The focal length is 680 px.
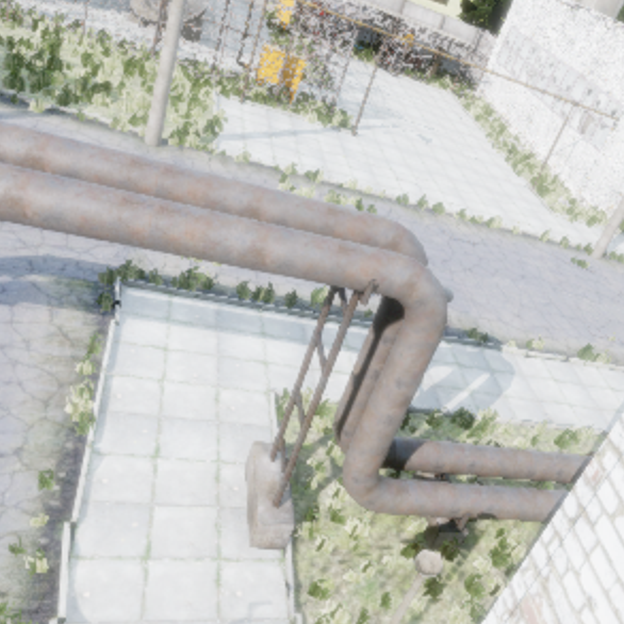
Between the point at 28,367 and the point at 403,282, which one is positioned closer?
the point at 403,282

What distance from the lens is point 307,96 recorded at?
104 ft

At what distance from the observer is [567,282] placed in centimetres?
2385

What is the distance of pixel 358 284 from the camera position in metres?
8.50

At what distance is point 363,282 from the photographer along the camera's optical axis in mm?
8474

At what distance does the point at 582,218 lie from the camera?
30.5 metres

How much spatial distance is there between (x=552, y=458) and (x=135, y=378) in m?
8.13

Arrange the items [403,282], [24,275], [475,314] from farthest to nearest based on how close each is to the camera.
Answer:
[475,314], [24,275], [403,282]

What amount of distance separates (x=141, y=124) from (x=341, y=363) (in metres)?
12.4

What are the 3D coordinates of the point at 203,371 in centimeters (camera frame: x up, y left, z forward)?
(-119, 199, 1432)

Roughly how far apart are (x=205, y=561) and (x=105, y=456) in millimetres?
2516

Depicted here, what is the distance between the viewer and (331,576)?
36.0 feet

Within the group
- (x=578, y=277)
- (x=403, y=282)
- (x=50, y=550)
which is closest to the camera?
(x=403, y=282)

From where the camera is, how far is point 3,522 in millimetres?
10540

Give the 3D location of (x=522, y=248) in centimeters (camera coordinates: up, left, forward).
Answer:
(248, -826, 2528)

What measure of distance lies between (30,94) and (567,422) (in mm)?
18799

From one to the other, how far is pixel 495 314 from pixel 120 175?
13.9m

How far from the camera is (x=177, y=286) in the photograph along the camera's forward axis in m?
16.5

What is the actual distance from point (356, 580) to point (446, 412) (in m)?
5.20

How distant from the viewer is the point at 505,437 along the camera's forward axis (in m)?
15.1

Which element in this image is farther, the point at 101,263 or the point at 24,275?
the point at 101,263

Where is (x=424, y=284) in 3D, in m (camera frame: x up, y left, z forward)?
(0.36, -1.51, 8.65)
